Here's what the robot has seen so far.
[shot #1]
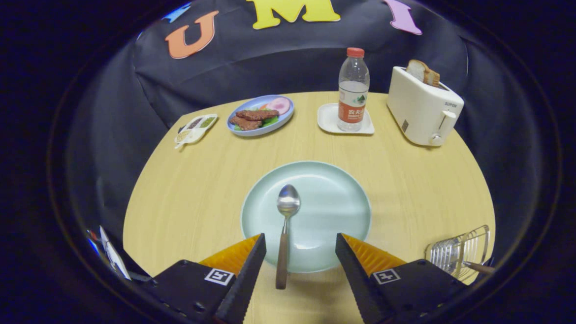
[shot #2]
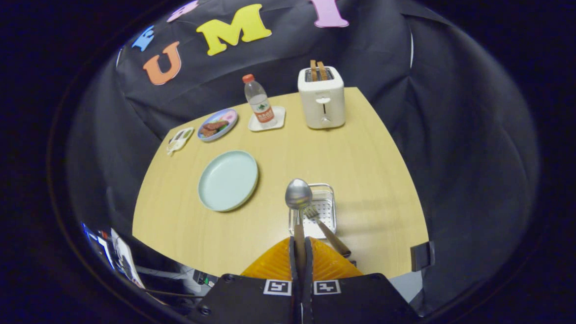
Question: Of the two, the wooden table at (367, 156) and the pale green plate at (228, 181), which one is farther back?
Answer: Comparing how far the wooden table at (367, 156) and the pale green plate at (228, 181) are from the camera, the farther is the pale green plate.

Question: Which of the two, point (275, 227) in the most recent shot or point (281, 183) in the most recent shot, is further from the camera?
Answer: Checking point (275, 227) in the most recent shot against point (281, 183) in the most recent shot, the farther from the camera turns out to be point (281, 183) in the most recent shot.

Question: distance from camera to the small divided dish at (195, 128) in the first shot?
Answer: The small divided dish at (195, 128) in the first shot sits 495 millimetres from the camera.

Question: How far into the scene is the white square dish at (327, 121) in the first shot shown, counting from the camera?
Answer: The distance between the lens and the white square dish at (327, 121) in the first shot shown is 401 millimetres.

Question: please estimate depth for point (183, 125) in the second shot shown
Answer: The estimated depth of point (183, 125) in the second shot shown from the camera is 821 millimetres.

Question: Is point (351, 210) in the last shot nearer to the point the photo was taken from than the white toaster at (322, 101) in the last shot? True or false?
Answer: true

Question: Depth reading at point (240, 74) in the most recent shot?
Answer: Looking through the camera, point (240, 74) in the most recent shot is about 685 millimetres away.

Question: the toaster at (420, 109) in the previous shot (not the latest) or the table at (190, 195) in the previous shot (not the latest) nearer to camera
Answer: Of the toaster at (420, 109) in the previous shot (not the latest) and the table at (190, 195) in the previous shot (not the latest), nearest the camera position is the toaster.

